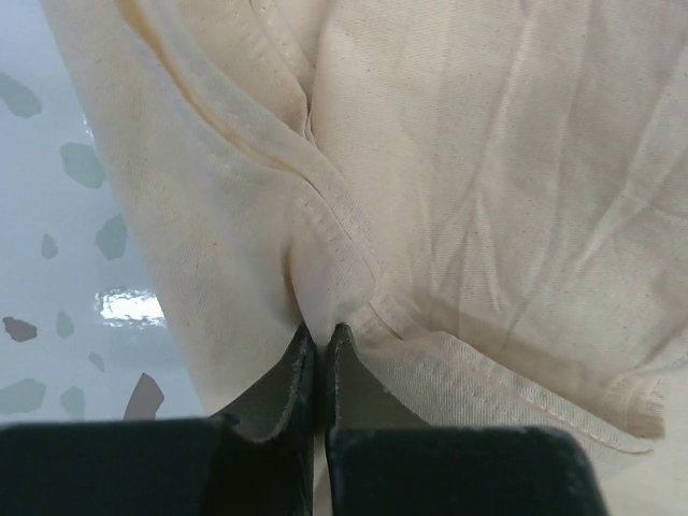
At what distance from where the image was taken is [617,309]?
15.5cm

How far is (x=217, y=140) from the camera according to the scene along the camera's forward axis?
13.2cm

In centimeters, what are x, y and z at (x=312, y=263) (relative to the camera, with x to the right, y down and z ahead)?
(-1.3, 0.1, 14.3)

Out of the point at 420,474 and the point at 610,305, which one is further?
the point at 610,305

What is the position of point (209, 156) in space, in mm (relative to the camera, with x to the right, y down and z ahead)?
(-45, -33, 133)

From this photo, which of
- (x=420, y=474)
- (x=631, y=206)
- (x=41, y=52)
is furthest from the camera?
(x=631, y=206)

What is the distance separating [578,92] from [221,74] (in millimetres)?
117

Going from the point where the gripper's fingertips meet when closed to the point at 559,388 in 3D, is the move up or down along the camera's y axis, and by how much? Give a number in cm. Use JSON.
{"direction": "down", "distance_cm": 2.6}

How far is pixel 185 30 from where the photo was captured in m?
0.125

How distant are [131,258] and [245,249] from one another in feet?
0.140

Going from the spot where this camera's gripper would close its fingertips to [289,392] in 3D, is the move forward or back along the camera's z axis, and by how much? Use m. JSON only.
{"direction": "back", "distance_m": 0.061}

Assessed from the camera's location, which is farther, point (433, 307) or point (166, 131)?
point (433, 307)

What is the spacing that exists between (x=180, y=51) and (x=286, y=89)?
34 mm

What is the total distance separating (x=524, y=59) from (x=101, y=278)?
0.532 feet

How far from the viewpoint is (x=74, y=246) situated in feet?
0.469

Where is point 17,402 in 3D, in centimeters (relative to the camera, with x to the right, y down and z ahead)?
(-12.3, 5.2, 15.3)

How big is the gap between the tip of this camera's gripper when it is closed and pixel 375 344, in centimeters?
2.0

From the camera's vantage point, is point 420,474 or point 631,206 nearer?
point 420,474

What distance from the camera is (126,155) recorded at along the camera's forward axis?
136 mm

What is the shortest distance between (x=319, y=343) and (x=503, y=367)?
7.7 cm

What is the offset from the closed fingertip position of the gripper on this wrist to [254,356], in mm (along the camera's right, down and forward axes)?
(-27, 10, 4)

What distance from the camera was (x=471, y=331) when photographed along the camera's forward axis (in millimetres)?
160

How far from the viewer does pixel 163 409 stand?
16.3 cm

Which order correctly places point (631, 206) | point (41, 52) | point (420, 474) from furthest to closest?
point (631, 206) > point (41, 52) > point (420, 474)

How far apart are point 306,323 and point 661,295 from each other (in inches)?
5.18

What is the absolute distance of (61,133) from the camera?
13.4cm

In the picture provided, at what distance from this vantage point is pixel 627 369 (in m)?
0.163
